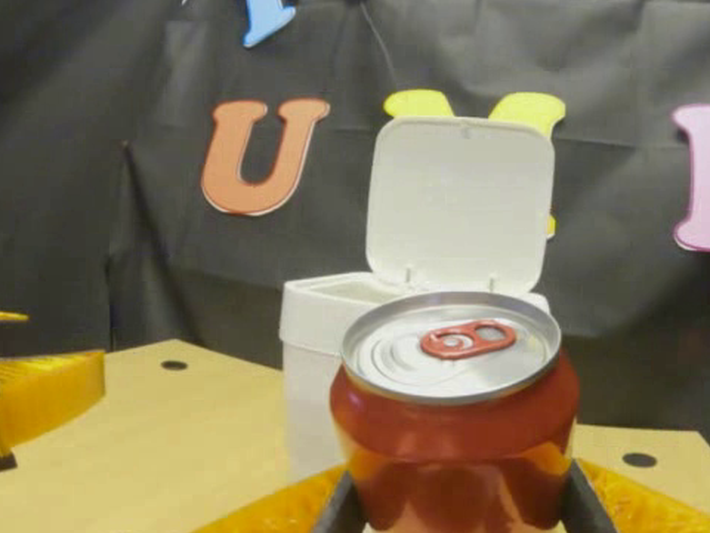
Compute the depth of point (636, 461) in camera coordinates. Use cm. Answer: In this image, the depth of point (636, 461) is roughly 57.7 cm.
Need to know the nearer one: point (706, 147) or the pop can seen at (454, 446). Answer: Between the pop can seen at (454, 446) and point (706, 147), the nearer to the camera turns out to be the pop can seen at (454, 446).
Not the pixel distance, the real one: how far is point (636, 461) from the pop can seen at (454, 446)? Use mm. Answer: Measured point to point, point (636, 461) and the pop can seen at (454, 446) are 703 mm apart.
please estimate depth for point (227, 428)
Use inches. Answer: Along the camera's viewing axis, point (227, 428) is 26.4 in out.
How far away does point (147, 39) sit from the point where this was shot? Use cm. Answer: Looking through the camera, point (147, 39) is about 107.6 cm away.
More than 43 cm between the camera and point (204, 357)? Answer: Yes
